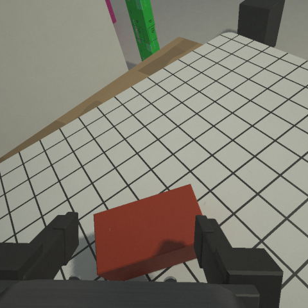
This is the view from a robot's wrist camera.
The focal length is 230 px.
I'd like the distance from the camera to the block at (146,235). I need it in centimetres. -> Approx. 17.7cm
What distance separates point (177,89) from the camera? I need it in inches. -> Approx. 13.4in
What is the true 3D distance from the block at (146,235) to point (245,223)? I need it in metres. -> Approx. 0.094m
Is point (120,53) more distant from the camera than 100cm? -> Nope
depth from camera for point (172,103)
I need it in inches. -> Approx. 12.8in
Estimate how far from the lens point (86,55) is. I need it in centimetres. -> Approx. 60.9cm
